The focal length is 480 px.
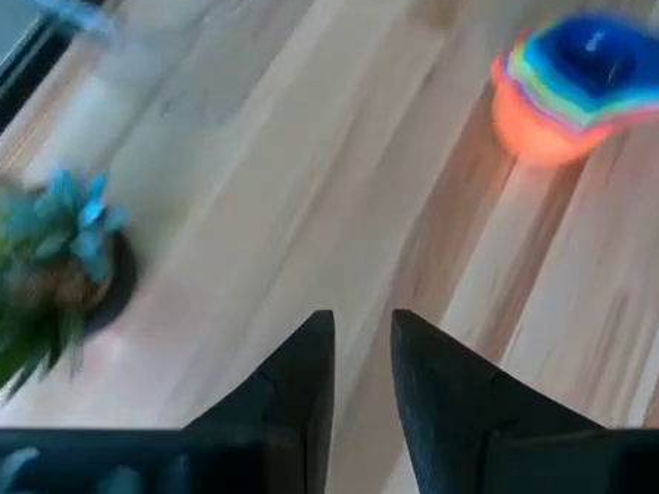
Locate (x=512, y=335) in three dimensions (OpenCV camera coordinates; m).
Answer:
(0.118, 0.057, 0.308)

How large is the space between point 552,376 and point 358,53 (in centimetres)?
27.2

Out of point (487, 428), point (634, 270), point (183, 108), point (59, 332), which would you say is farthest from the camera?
point (183, 108)

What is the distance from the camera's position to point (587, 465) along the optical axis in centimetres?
4.1

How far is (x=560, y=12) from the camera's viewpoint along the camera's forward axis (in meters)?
0.38

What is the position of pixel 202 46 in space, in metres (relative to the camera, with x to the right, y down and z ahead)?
(-0.103, -0.163, 0.386)

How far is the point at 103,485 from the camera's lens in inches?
1.41

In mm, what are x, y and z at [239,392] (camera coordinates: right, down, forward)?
(-13, 21, 67)

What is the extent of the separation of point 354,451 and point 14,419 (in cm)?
22.4

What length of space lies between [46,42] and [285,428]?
435 mm

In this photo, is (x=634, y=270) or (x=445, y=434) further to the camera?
(x=634, y=270)

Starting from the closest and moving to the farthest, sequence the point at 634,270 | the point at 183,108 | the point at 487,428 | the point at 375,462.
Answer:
the point at 487,428 → the point at 375,462 → the point at 634,270 → the point at 183,108

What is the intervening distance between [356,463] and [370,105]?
0.823 feet

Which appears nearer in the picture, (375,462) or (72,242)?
(72,242)

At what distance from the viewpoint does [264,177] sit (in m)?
0.35

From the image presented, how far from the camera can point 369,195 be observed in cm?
34.2

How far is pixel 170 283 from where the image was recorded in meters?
0.33

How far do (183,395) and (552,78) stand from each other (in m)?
0.30

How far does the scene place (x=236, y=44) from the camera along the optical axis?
38.5 cm

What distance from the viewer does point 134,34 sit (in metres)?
0.39

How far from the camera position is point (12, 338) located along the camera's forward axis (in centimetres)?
22.9

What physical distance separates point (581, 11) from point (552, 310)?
244mm
